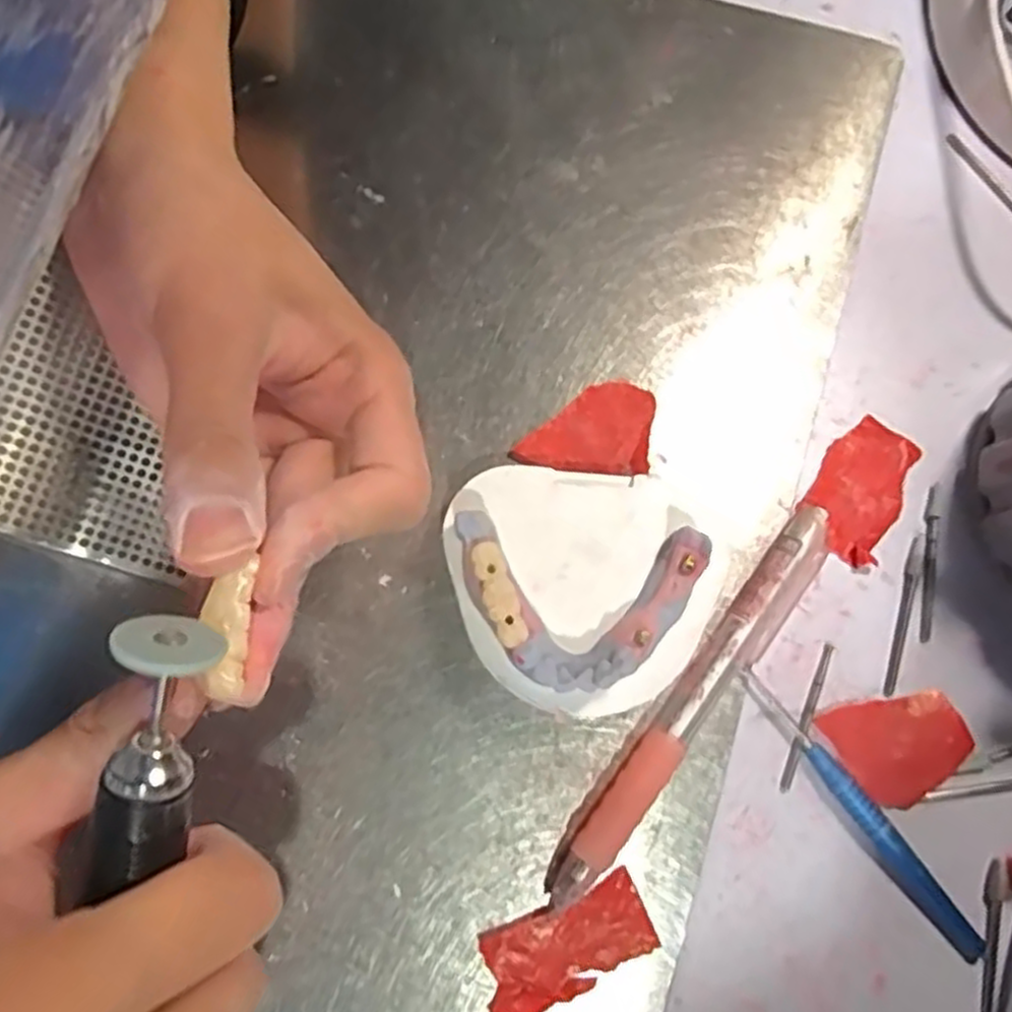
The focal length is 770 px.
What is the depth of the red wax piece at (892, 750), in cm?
22.4
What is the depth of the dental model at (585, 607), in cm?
21.7
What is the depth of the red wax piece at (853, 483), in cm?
23.8
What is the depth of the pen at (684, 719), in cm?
22.2
